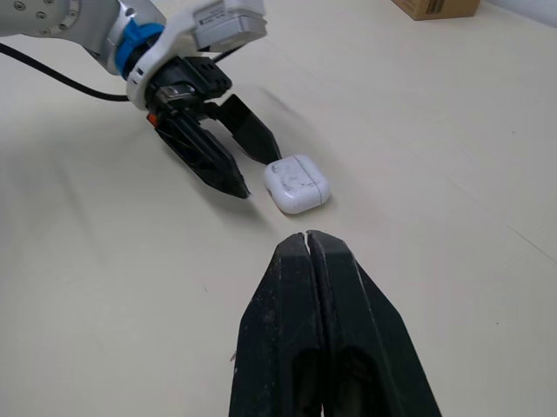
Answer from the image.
Comparing how far the case located at column 298, row 182 and pixel column 59, row 286 are from the camera, the nearer is pixel column 59, row 286.
The camera depth at pixel column 318, row 137 is 32.0 centimeters.
Pixel column 109, row 366 and the case located at column 298, row 182 sit about 16.9 centimeters from each other.
The range from the camera to pixel column 313, row 294 is 6.7 centimeters.
Measured from the camera, pixel column 32, row 245 is 23.2 centimeters away.
Seen from the camera, pixel column 109, row 366 lies at a depth of 18.6 centimeters.
Pixel column 429, row 23 has a depth from the camera of 49.8 centimeters.
The camera depth at pixel column 102, row 295 is 21.2 centimeters.
